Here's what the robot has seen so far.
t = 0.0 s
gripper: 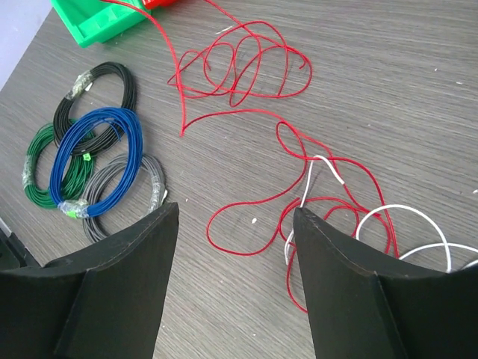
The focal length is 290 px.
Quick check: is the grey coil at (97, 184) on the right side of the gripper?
No
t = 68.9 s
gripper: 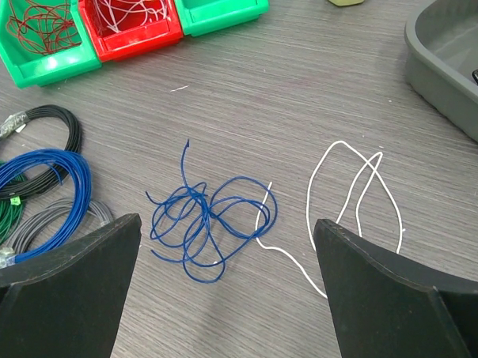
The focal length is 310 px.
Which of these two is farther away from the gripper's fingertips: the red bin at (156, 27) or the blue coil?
The red bin
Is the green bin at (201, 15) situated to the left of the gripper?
Yes
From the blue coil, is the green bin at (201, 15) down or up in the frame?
Up
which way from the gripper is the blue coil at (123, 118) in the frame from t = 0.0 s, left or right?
Left
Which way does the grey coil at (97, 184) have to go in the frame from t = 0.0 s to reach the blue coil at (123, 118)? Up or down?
Up
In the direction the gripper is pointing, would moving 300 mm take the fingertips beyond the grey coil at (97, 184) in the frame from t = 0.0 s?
Yes
